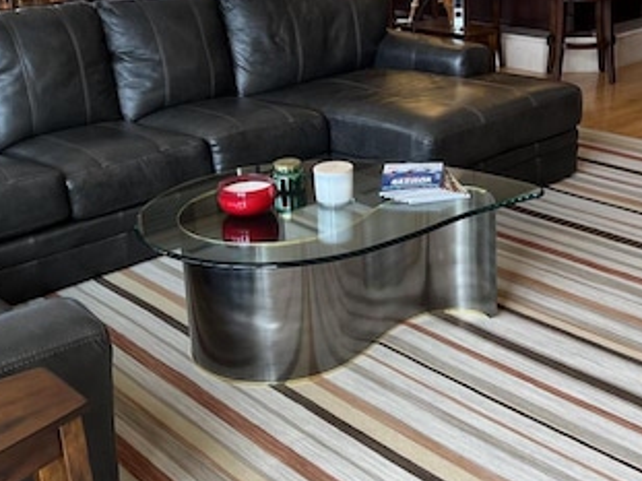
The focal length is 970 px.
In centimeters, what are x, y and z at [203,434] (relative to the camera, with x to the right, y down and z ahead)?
(-31, 51, 264)

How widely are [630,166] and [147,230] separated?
2571mm

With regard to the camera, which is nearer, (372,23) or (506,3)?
(372,23)

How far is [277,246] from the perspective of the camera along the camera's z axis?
2.68m

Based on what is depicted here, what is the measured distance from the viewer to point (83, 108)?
3.95m

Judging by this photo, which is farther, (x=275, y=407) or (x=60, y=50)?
(x=60, y=50)

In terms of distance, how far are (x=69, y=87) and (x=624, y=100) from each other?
3338mm

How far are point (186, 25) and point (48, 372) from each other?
8.58 feet

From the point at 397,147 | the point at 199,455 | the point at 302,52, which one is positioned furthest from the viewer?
the point at 302,52

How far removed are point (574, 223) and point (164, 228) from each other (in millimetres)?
1777

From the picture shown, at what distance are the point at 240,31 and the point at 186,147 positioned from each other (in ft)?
2.81

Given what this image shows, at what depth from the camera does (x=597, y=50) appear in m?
6.25

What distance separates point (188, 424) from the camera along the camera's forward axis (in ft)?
8.84

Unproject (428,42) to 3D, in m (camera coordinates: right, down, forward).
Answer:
(0.52, -0.96, 4.62)

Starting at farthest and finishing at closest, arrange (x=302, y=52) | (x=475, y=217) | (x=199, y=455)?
(x=302, y=52) > (x=475, y=217) > (x=199, y=455)

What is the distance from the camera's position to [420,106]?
3.90 meters

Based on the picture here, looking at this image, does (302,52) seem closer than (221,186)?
No

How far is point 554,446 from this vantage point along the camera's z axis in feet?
8.13

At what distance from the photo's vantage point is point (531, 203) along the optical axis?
409 centimetres

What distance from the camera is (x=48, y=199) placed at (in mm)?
3407

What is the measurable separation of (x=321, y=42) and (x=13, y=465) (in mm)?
3222

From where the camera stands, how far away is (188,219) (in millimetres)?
2935

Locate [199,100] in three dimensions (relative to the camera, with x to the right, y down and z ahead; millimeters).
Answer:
(-525, -610, 4216)
